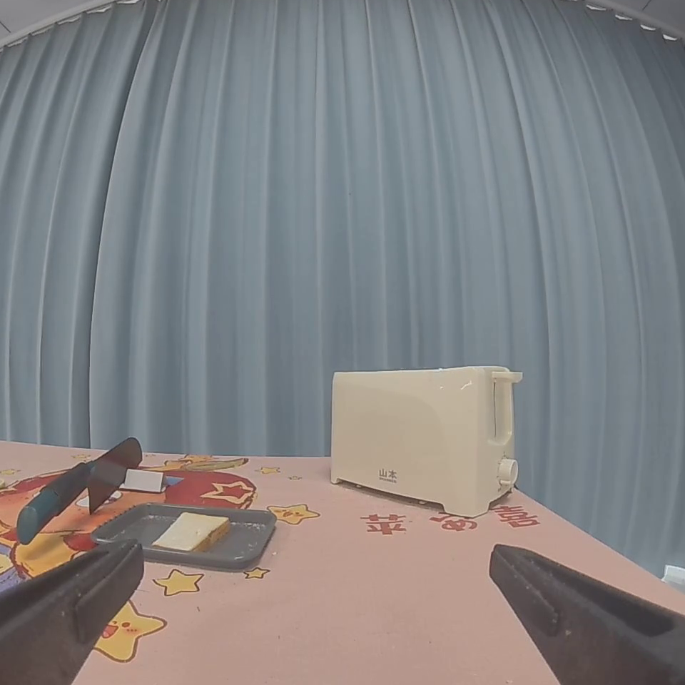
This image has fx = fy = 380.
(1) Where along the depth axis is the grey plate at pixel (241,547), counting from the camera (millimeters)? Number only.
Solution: 299
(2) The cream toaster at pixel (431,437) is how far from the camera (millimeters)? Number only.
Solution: 397
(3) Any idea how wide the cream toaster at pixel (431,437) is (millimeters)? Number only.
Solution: 148
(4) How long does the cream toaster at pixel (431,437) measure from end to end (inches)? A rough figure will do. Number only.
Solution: 9
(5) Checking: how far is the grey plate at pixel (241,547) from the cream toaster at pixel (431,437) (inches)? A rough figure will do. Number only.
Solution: 9
